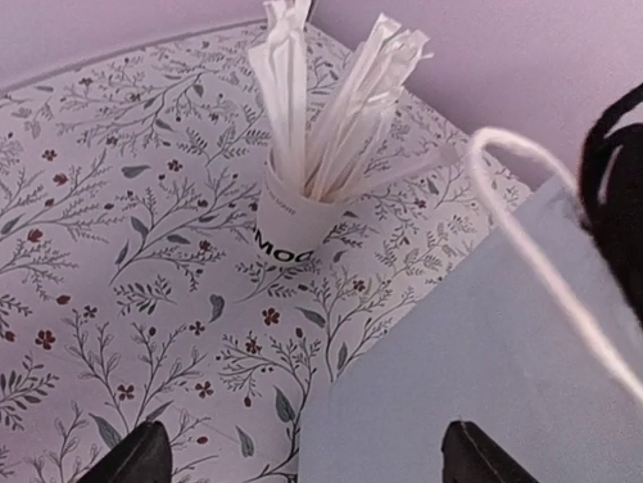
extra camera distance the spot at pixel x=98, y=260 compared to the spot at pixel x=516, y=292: 17.2 cm.
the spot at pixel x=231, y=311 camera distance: 37.8 cm.
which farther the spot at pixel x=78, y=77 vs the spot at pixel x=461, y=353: The spot at pixel x=78, y=77.
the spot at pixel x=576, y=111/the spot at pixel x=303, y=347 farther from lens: The spot at pixel x=576, y=111.
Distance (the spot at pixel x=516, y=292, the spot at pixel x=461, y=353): 4.1 cm.
